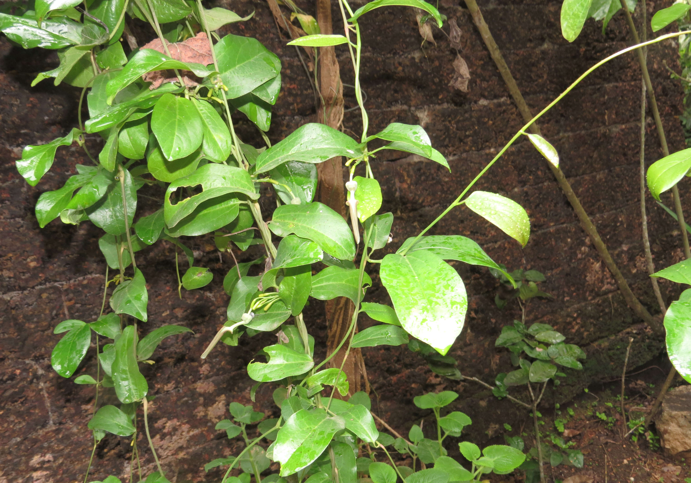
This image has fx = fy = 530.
1. Taking depth into account, what's the distance between the dried leaf fragment at 182,55 and the glossy green leaf at 453,250? Use centimetres. A rough figure will do. Digits only.
36
2. What would you say the width of the dried leaf fragment at 182,55 is? Use centimetres. A rough figure will do. Digits only.
6
3. What's your best estimate of how long the glossy green leaf at 453,250 is? Use centimetres. A rough figure will do. Digits only.
10
